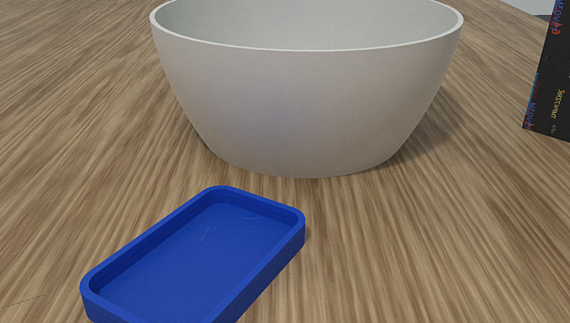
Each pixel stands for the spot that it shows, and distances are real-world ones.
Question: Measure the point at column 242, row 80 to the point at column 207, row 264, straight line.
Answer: 7.9 cm

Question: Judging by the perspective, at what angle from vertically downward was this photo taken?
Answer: 61°

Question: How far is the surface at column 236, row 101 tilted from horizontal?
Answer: 76°

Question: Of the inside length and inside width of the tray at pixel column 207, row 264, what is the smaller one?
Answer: 4.6 cm

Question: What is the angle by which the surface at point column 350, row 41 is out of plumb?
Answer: 17°

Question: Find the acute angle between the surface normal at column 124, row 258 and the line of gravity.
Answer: 89°

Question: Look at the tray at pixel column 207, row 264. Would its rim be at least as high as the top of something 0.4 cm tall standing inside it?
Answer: yes

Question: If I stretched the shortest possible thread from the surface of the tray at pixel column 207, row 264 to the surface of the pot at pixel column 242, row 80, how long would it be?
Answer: 2.5 cm

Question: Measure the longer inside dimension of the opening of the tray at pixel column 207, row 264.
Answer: 7.6 cm

